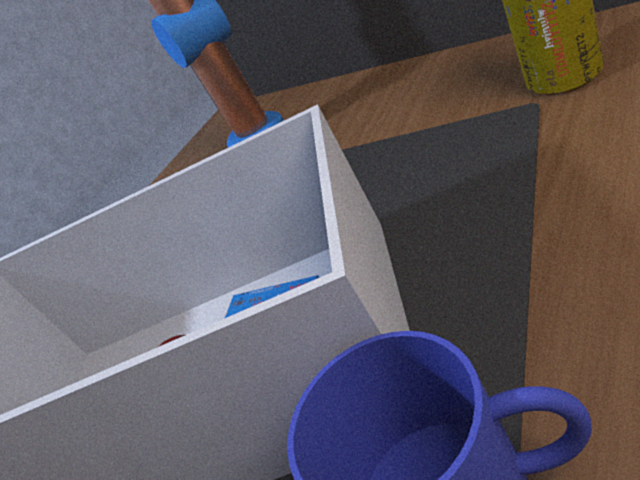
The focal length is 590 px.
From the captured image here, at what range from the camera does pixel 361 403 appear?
0.985 ft

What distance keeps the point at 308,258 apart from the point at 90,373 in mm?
216

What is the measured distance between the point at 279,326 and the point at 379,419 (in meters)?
0.08

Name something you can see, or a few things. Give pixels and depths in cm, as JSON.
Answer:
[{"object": "mug", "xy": [420, 417], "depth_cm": 31.7}]

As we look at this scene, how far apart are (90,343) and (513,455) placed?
406 mm

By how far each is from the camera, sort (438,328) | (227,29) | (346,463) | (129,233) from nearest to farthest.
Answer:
(346,463)
(438,328)
(129,233)
(227,29)

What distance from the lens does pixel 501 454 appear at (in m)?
0.24

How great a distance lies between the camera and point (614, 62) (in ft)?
1.70

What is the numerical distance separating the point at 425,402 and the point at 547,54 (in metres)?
0.34

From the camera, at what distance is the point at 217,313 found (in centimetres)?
50.0

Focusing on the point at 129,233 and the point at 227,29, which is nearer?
the point at 129,233

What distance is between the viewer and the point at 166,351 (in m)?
0.28

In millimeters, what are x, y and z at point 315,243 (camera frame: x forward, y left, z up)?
(492, 4, -3)

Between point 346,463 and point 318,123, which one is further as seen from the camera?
point 318,123

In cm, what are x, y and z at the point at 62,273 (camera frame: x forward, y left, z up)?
(49.3, 21.1, -2.8)

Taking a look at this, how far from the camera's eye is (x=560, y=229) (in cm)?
39.6

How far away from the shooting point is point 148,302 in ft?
1.69

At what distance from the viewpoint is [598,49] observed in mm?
498
